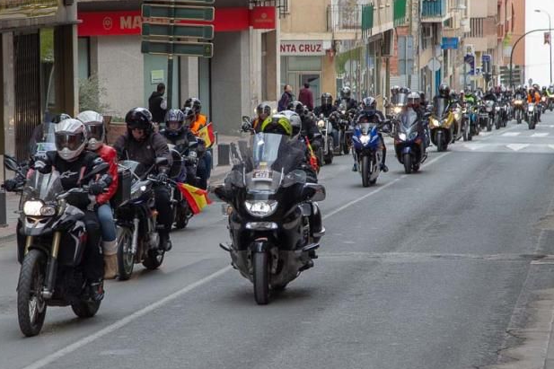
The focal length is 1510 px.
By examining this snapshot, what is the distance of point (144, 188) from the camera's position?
49.4 ft

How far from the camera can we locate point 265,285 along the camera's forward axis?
43.3 ft

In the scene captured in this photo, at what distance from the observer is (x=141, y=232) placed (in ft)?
50.5

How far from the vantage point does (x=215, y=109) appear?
155ft

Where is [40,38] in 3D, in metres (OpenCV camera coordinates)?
(-4.68, -2.90, 29.91)

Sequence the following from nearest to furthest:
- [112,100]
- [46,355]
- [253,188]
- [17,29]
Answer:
[46,355] < [253,188] < [17,29] < [112,100]

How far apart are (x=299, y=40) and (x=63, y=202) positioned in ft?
154

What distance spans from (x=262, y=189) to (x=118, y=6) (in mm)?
28749

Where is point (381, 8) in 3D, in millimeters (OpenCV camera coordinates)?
(4763, -8053, 69461)

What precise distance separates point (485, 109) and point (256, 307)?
46.3m

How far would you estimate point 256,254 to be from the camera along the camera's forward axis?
1314cm

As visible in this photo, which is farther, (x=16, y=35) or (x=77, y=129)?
(x=16, y=35)

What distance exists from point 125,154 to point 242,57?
30402mm

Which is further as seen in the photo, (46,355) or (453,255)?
(453,255)

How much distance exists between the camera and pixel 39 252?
1137cm

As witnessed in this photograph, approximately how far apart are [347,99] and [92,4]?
7.90 m

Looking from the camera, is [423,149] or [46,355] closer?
[46,355]

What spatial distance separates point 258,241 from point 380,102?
58.5 metres

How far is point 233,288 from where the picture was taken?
14.4 meters

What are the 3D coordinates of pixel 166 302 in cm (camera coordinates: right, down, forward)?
(-99, 105, 1353)

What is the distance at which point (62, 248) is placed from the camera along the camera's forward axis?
11.6 metres

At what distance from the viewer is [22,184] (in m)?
12.6

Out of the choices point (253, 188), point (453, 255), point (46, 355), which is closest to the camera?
point (46, 355)
